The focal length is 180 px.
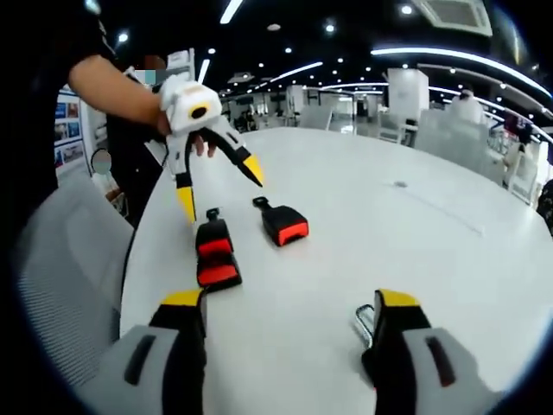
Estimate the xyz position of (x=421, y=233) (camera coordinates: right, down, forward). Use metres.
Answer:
(0.226, 0.036, 0.233)

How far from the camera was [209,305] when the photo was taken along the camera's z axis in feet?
0.564

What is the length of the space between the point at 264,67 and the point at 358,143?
5.402m

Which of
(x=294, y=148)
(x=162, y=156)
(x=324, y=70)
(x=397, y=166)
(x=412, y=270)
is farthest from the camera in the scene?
(x=324, y=70)

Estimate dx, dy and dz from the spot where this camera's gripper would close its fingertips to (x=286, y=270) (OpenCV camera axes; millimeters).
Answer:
(1, 9, 87)

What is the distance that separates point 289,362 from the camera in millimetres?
117

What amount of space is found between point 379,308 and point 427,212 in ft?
0.910

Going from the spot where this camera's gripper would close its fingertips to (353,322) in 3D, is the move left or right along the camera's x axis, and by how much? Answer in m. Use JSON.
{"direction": "right", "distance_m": 0.065}

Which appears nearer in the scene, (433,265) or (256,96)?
(433,265)

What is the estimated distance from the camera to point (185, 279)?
203mm

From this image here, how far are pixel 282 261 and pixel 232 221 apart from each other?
0.131m

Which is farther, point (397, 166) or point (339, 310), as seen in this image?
point (397, 166)

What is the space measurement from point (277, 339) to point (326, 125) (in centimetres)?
148.2

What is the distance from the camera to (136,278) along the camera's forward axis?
0.198 metres

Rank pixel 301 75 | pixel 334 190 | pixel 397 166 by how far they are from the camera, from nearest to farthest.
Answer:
pixel 334 190 → pixel 397 166 → pixel 301 75

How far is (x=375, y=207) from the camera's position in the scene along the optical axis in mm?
313

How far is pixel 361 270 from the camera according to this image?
0.198 metres

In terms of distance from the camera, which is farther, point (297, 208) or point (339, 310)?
point (297, 208)

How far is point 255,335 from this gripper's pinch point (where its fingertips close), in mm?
65

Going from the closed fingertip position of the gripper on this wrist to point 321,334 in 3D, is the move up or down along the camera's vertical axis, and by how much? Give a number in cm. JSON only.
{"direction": "down", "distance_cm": 5.1}

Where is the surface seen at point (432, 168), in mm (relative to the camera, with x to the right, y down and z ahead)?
(573, -167, 506)

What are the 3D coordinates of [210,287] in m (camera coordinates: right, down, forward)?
(-0.080, 0.084, 0.179)

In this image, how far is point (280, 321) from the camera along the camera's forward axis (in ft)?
0.509

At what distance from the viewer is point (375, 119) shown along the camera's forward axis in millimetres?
4542

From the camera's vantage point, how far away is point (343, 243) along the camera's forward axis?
243mm

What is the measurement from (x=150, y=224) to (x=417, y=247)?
1.674ft

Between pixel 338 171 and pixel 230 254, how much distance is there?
38.4 centimetres
